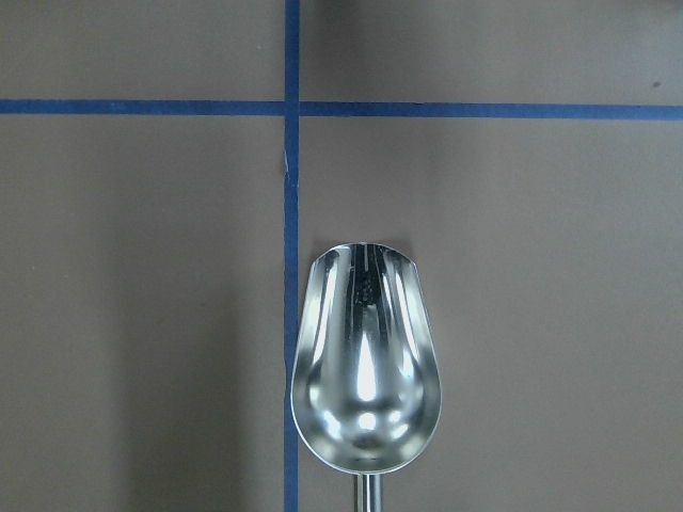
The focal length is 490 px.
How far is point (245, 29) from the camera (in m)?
0.338
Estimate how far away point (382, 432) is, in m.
0.324
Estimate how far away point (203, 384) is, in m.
0.351
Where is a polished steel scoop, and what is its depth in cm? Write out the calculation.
Position in the image: (366, 388)
Edges: (292, 377), (439, 377)
Apparent span = 439 - 292 = 147 px
Actual span: about 9.8 cm
Distance = focal length * actual span / apparent span = 490 * 9.8 / 147 = 32.7 cm
